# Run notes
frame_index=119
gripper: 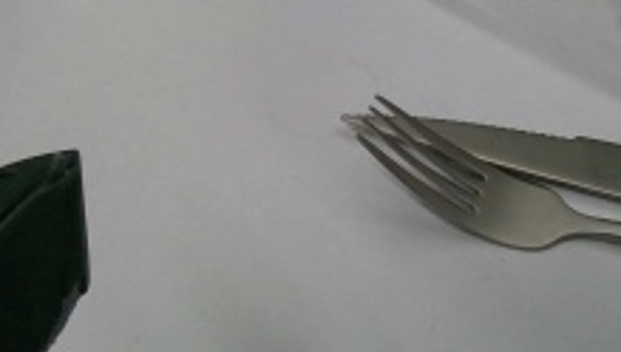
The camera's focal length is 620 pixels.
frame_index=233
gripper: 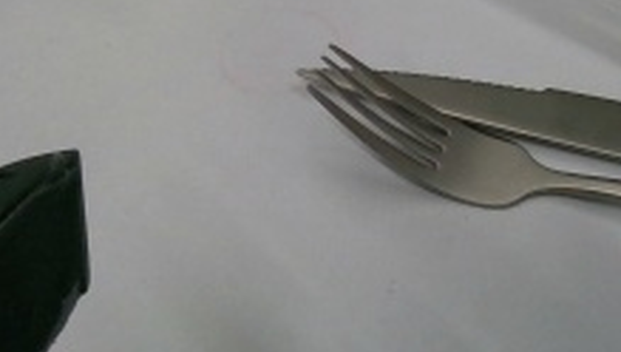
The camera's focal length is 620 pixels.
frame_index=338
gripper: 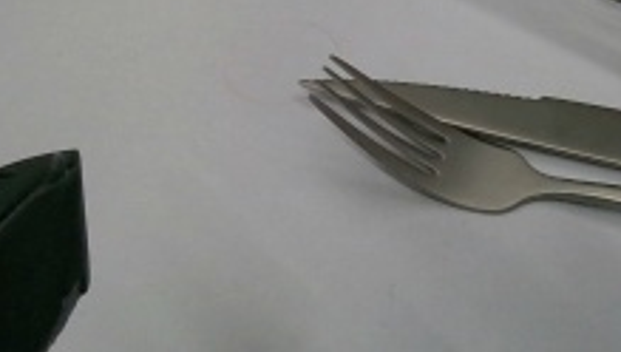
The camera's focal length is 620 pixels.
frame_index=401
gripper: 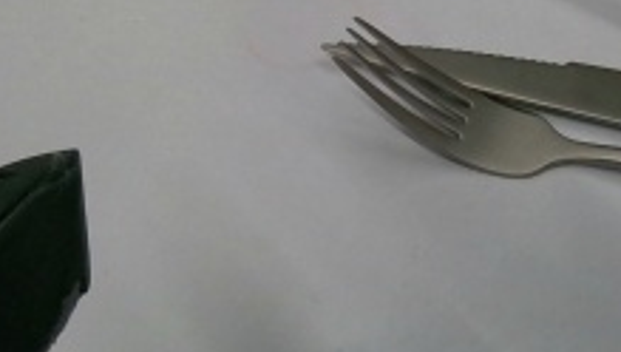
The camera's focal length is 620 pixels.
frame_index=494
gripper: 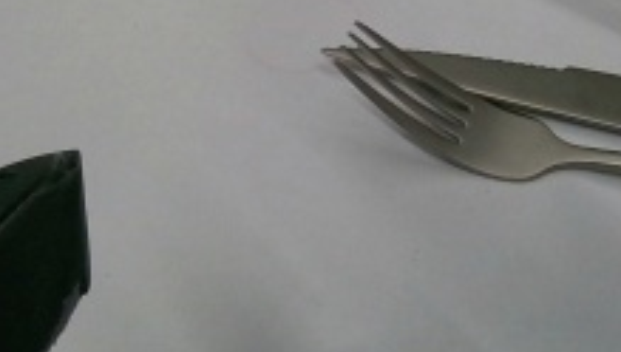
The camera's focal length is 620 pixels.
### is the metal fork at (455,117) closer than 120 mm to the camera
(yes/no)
No.

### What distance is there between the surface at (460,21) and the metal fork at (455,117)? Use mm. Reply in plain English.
Around 41 mm, point to point.

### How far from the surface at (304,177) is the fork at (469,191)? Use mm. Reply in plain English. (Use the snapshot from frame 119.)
Best guess: 49 mm.

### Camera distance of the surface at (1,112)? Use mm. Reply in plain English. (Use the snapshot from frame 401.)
196 mm, roughly.

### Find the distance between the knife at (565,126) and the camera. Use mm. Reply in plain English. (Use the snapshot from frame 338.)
Its depth is about 169 mm.

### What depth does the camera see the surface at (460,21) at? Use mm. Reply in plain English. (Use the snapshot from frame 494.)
193 mm or so.

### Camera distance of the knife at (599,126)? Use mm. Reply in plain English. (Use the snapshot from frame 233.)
That's 162 mm.

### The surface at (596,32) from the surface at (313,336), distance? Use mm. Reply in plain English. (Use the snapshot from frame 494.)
They're about 124 mm apart.

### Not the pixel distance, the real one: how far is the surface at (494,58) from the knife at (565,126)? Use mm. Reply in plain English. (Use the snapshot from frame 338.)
Around 34 mm.

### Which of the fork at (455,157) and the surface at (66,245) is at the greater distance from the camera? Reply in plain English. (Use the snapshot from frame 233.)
The fork at (455,157) is more distant.

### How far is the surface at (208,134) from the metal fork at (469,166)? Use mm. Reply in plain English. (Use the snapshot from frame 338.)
Best guess: 77 mm.

